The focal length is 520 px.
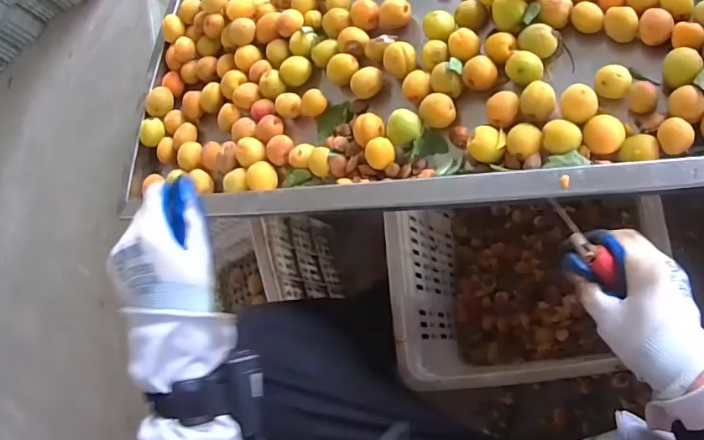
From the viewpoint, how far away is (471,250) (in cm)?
84.6

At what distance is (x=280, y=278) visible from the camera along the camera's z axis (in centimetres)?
82.0

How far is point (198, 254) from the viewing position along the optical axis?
0.40 m

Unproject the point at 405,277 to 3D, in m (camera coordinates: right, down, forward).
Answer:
(0.069, 0.076, 0.680)

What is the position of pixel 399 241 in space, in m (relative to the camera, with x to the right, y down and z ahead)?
(0.064, 0.029, 0.696)

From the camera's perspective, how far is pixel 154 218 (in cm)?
38.3

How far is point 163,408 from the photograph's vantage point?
0.38m

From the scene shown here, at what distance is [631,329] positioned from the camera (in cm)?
31.4

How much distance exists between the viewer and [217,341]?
42.4 cm

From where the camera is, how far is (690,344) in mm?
294

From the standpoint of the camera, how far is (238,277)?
1.13 m

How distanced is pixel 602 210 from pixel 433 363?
353mm

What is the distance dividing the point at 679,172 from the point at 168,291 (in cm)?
42.6

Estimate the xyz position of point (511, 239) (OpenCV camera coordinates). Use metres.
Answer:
(0.265, 0.034, 0.828)
